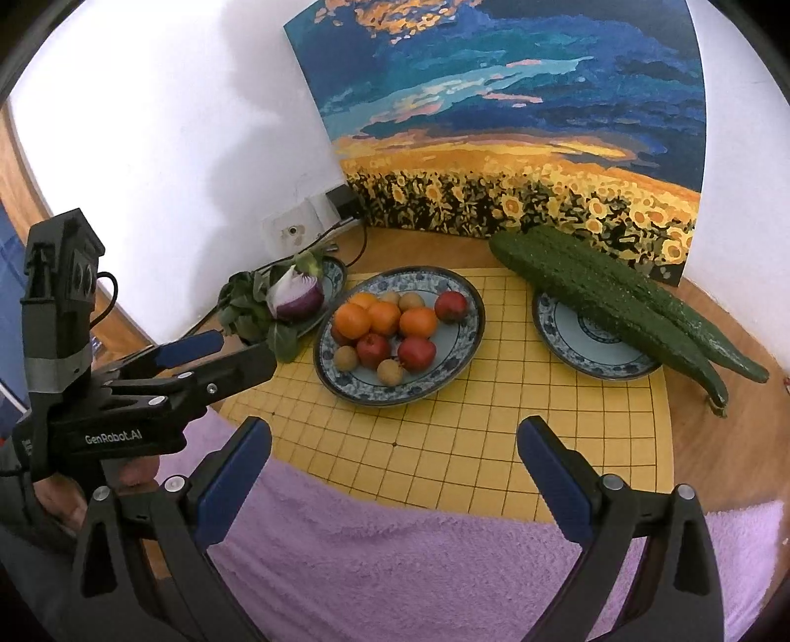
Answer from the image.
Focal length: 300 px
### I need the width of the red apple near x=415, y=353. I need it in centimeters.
Maybe 3.1 centimeters.

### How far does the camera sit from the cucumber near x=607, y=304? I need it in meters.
Its depth is about 0.198 meters.

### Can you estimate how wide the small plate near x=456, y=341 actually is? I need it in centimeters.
Probably around 17.3 centimeters.

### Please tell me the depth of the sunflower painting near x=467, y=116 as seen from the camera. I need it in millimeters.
Close to 262 millimeters.

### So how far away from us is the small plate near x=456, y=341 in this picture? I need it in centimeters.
Estimated at 27.4 centimeters.

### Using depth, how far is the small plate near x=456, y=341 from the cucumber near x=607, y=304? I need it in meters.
0.139 meters or so.

